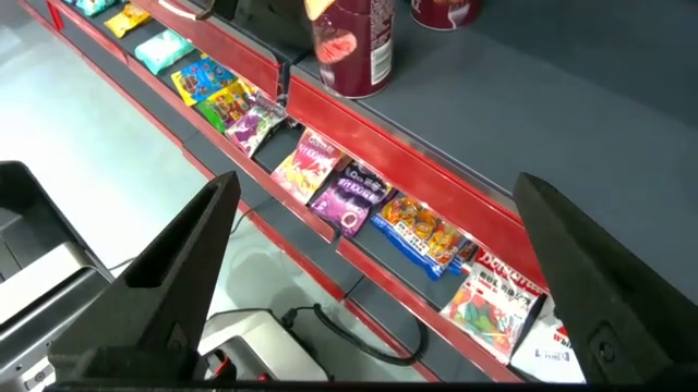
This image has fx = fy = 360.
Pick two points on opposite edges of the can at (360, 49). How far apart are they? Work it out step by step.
Physical size ≈ 6.0 cm
Opposite edges: (314, 49), (392, 49)
Apparent size = 392 - 314 = 78 px
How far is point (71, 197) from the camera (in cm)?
142.9
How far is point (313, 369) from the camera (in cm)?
85.1
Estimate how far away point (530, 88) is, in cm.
30.0
